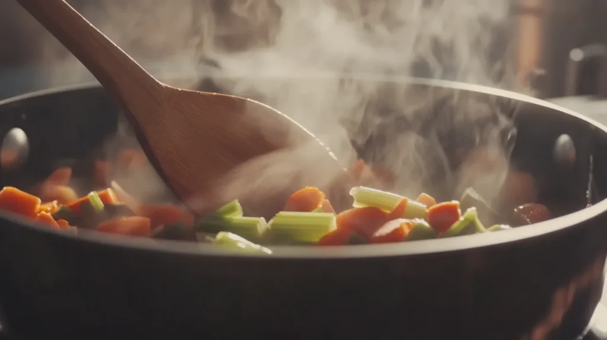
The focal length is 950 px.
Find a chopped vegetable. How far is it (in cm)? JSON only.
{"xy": [236, 227], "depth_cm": 36.0}
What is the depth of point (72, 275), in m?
0.28
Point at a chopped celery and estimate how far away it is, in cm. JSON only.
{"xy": [386, 202], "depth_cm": 37.6}
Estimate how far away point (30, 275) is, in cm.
29.1
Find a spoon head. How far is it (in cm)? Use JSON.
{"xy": [233, 152], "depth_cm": 41.6}
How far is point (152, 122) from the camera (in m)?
0.41
